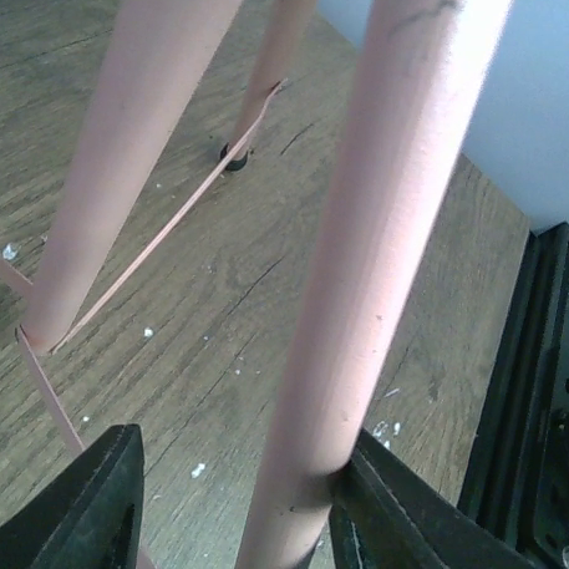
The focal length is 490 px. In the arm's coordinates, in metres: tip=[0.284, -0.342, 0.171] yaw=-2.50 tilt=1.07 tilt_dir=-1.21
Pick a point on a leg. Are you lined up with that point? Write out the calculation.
Leg: at (435, 26)
Spot straight below the gripper: (234, 452)
Error right in the image ≈ -0.014 m, after correcting for the viewing angle (in raw pixels, the point is right of the landing spot)
Error up in the image ≈ 0.024 m
Image right, in the arm's axes = (cos(yaw), sin(yaw)) = (cos(-2.50), sin(-2.50)) = (-0.801, -0.598)
Image up, in the arm's axes = (-sin(yaw), cos(yaw)) = (0.598, -0.801)
Move = error right × image right + error up × image up = -0.014 × (-0.801, -0.598) + 0.024 × (0.598, -0.801) = (0.026, -0.011) m
Target = tip + move = (0.284, -0.342) + (0.026, -0.011) = (0.310, -0.353) m
Distance to move = √(0.026² + (-0.011)²) = 0.028 m
Lined up (within 0.02 m)? 0.028 ≥ 0.02, so no
